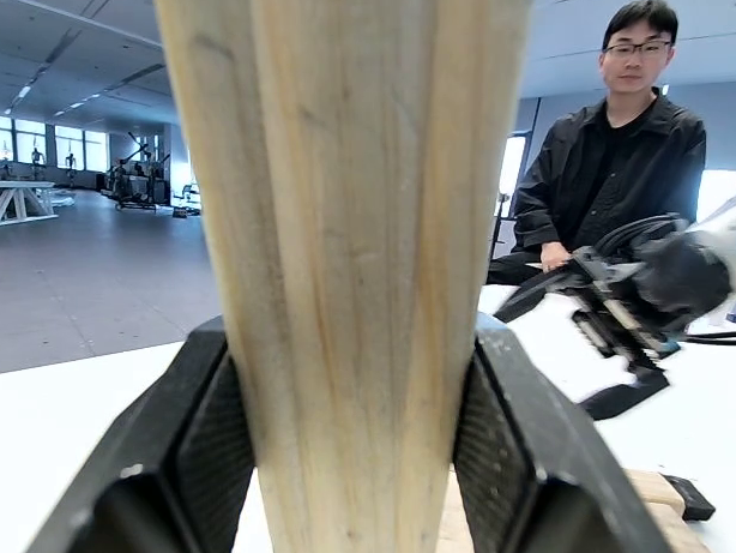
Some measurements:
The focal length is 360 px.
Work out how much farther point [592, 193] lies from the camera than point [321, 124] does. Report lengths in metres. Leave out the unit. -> 1.127
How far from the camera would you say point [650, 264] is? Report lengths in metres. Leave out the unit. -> 0.258
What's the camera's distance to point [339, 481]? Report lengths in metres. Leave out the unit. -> 0.075
